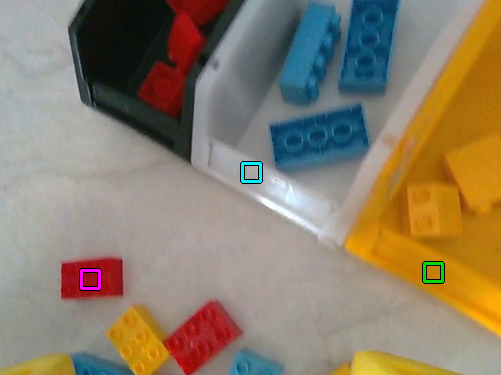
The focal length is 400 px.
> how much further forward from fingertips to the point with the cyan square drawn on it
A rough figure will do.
Estimated 185 millimeters.
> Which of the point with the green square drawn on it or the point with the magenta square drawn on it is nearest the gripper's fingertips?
My pick is the point with the green square drawn on it.
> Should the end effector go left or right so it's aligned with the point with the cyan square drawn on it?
I'd say right.
